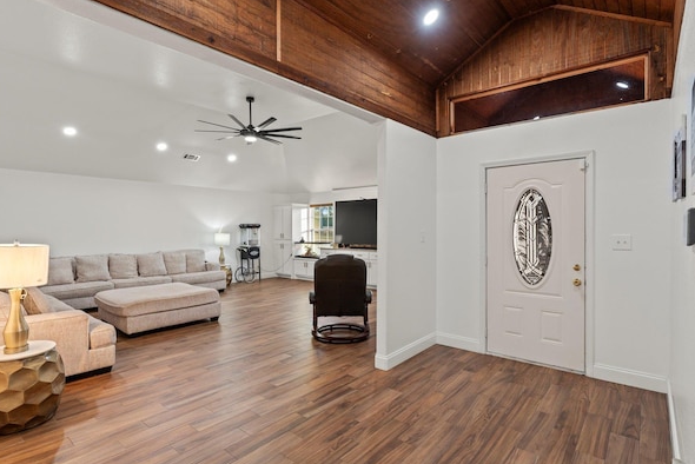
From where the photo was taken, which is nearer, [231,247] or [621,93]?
[621,93]

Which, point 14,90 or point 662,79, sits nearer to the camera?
point 662,79

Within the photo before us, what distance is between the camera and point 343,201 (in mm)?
9105

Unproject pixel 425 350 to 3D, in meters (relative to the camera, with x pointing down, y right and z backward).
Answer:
(1.36, 0.90, -4.18)

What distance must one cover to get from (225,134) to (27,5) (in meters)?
3.94

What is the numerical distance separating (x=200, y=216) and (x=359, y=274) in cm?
585

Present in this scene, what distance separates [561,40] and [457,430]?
3.69 m

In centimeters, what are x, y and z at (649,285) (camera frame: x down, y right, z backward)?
(46, 260, -314)

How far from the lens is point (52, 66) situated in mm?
4592

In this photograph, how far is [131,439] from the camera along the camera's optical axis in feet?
8.10

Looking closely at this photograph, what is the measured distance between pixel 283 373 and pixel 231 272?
6.13 metres

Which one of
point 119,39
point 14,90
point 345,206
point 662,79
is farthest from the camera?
point 345,206

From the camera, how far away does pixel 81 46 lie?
155 inches

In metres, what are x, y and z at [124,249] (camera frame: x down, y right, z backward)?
(0.36, -4.71, -7.62)

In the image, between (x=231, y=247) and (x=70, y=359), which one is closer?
(x=70, y=359)

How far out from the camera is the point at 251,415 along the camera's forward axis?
9.13 ft

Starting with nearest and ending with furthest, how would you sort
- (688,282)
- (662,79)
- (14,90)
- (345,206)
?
(688,282) → (662,79) → (14,90) → (345,206)

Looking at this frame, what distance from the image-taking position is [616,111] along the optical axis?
129 inches

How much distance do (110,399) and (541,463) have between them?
329cm

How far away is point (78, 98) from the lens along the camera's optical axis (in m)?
5.23

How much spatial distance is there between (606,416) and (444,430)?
126 centimetres

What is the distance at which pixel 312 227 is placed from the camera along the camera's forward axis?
33.9ft

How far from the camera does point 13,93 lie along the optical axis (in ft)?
16.0
